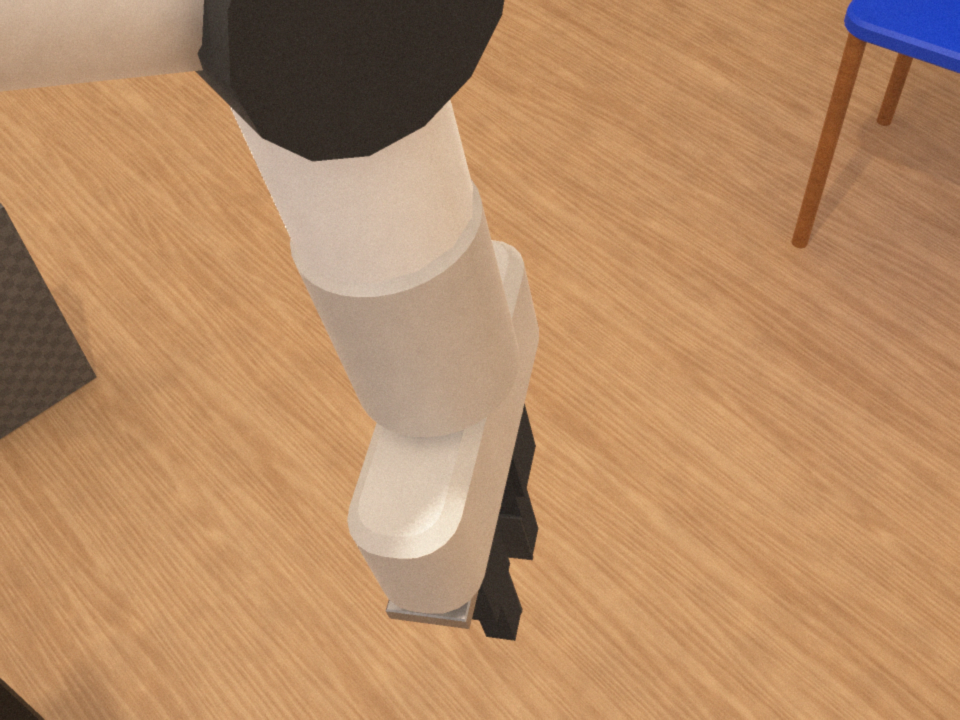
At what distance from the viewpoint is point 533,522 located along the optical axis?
1.302 feet

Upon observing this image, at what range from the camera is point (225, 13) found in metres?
0.160

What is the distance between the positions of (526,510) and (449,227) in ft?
0.574

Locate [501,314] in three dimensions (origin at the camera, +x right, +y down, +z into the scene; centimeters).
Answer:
(0.5, -1.1, 26.7)

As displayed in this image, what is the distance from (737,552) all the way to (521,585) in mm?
310

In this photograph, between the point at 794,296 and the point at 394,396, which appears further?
the point at 794,296

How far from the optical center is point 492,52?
7.309ft

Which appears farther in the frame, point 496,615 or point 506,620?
point 506,620

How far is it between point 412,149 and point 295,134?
0.035m

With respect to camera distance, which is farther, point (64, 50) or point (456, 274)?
point (456, 274)

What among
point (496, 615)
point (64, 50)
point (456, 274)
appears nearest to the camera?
point (64, 50)

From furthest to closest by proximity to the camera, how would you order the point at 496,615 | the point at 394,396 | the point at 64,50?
1. the point at 496,615
2. the point at 394,396
3. the point at 64,50

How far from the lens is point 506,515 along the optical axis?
1.238 ft

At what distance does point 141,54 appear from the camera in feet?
0.543

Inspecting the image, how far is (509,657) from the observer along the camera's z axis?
4.695 feet

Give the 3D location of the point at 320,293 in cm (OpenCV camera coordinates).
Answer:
(-3.6, -1.5, 24.3)

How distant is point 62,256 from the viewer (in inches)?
75.51

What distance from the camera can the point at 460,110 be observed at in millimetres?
2119

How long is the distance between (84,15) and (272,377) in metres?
1.607

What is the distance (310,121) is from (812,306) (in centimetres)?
169.9

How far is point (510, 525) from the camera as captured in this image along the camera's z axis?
0.381 meters

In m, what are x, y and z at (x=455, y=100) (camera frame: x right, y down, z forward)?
(-0.049, -0.519, 2.138)
